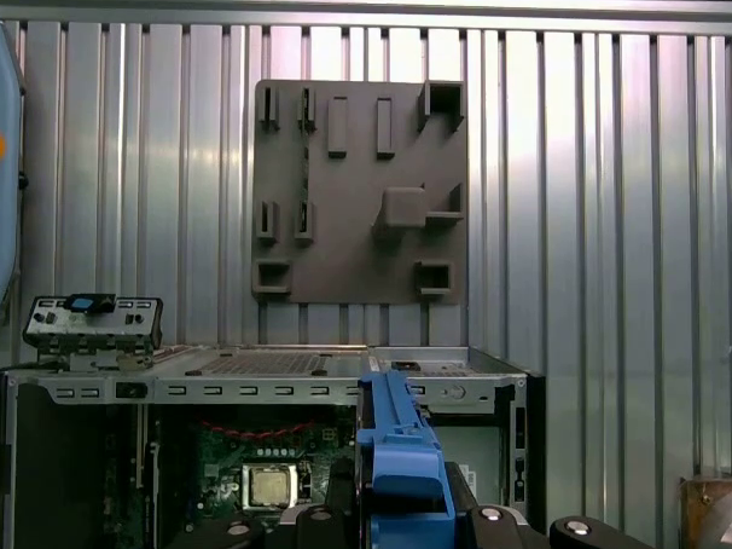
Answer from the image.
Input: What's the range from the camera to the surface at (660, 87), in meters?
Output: About 0.490 meters.
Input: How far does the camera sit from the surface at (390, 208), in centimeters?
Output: It's 32.7 centimeters away.
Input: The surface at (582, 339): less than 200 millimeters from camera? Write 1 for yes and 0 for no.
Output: 0
